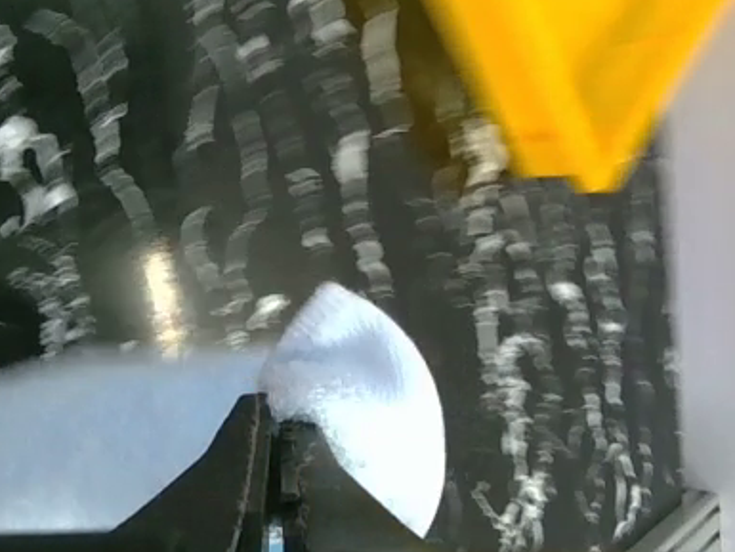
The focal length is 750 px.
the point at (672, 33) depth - 60 cm
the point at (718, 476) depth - 80 cm
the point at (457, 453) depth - 50 cm
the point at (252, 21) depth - 38 cm
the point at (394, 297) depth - 46 cm
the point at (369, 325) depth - 16 cm
